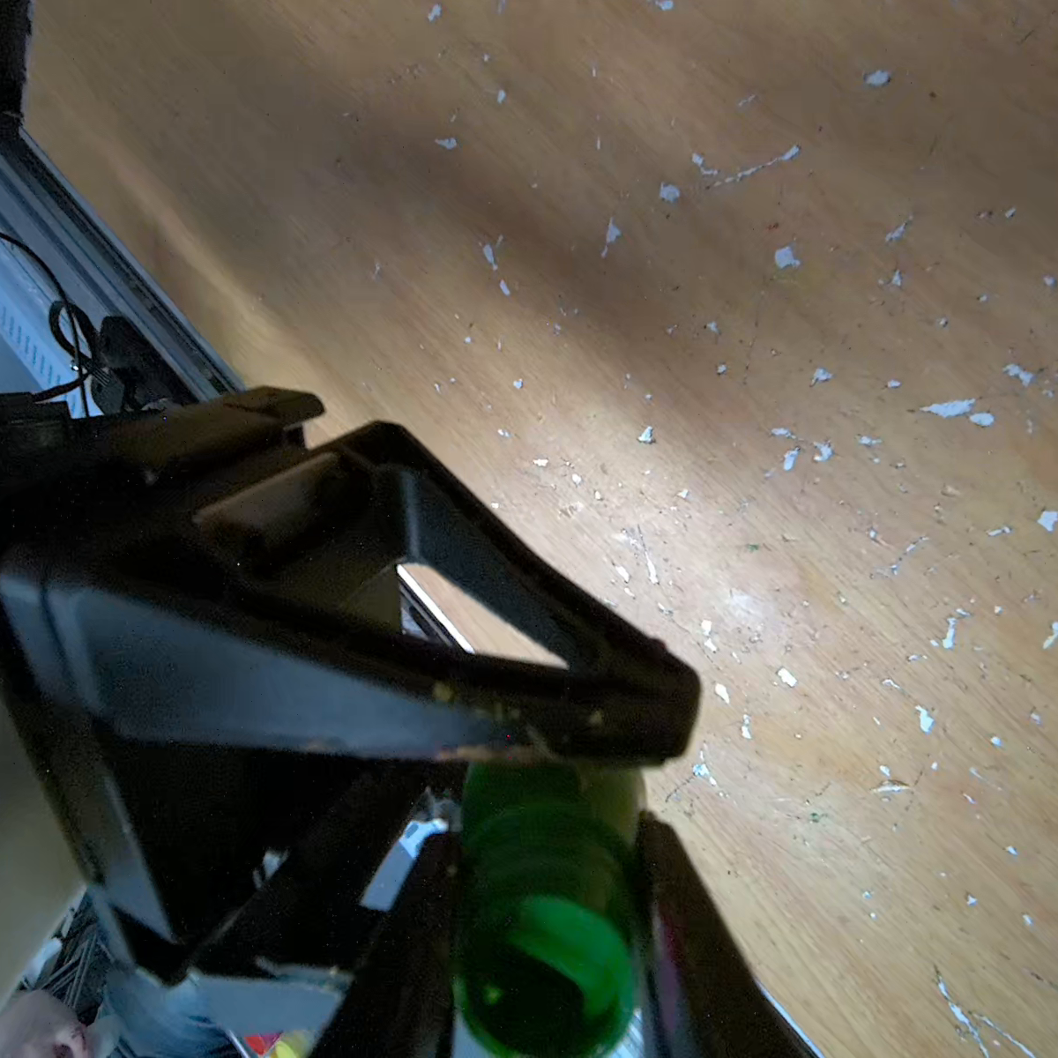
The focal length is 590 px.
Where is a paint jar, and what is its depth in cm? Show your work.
Position in the image: (551, 916)
Edge pixels: (460, 908), (642, 915)
Size in pixels = sqrt((642 - 460)**2 + (915 - 908)**2) = 182 px
Physical size ~ 2.3 cm
Depth = focal length * physical size / size in pixels = 590 * 2.3 / 182 = 7.5 cm
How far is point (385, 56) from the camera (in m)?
0.263
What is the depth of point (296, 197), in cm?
30.8
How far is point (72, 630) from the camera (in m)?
0.080
